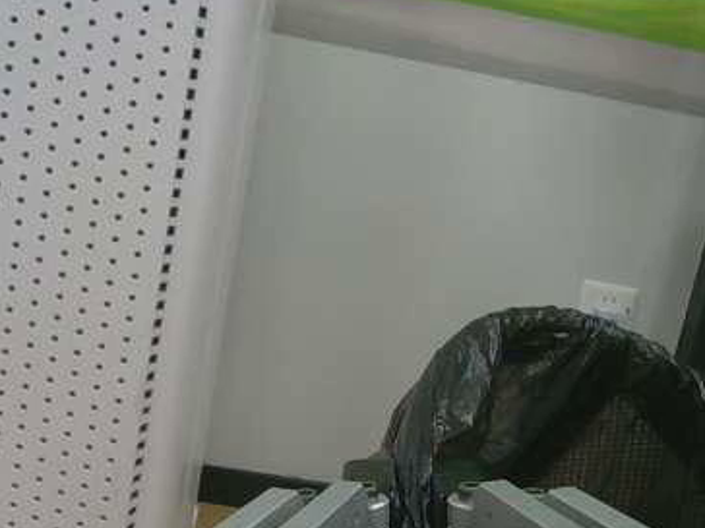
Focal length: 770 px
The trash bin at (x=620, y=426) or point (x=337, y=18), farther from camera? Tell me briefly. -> The more distant is point (x=337, y=18).
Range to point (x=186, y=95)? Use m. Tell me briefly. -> Roughly 0.539 m from the viewpoint.
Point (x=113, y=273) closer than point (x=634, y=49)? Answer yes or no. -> yes
